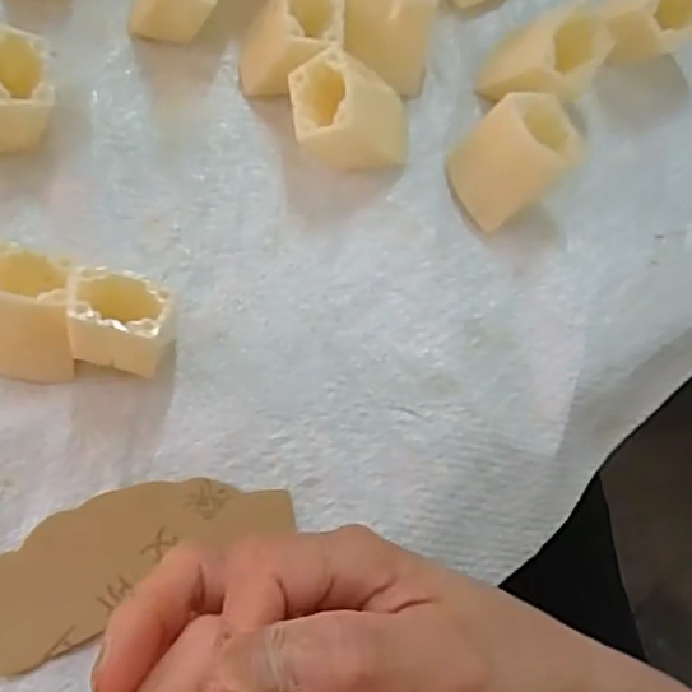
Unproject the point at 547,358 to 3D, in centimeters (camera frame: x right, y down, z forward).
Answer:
(7.9, 0.6, 31.2)

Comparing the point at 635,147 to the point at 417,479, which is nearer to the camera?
the point at 417,479

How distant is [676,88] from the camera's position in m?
0.362

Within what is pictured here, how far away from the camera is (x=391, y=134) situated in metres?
0.328

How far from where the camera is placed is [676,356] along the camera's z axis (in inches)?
13.33

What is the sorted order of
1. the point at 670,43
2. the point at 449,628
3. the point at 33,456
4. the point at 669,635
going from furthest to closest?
the point at 669,635, the point at 670,43, the point at 33,456, the point at 449,628

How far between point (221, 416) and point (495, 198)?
0.458 ft

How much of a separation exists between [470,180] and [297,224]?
7.3cm

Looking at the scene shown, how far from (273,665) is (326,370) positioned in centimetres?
15.6

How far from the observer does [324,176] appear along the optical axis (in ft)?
1.091

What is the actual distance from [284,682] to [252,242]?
0.200 metres

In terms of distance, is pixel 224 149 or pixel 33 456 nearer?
pixel 33 456

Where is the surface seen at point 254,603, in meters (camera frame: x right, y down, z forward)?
(-0.022, 0.062, 0.180)

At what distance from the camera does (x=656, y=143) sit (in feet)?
1.160

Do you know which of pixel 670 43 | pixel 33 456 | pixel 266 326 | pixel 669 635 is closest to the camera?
pixel 33 456

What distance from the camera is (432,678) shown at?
0.558 feet

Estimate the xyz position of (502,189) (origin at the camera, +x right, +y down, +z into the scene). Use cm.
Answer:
(6.1, -6.1, 31.7)

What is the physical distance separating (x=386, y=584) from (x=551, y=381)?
143 mm

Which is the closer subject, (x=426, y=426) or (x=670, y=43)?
(x=426, y=426)

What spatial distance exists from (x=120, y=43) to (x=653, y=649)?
0.976 m

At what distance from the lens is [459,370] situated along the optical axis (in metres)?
0.304

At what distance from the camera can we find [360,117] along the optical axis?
31.2 centimetres

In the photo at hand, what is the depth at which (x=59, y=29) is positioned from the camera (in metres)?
0.348
